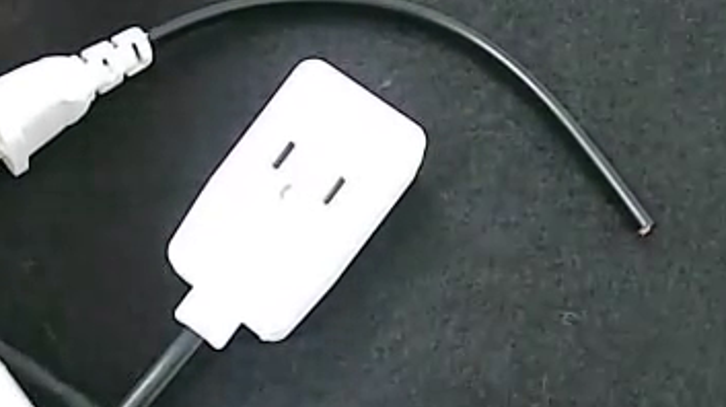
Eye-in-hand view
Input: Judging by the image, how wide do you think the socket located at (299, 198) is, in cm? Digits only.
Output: 3
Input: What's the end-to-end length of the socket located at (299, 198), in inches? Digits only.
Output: 2
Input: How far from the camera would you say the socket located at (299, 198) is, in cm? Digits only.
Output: 17
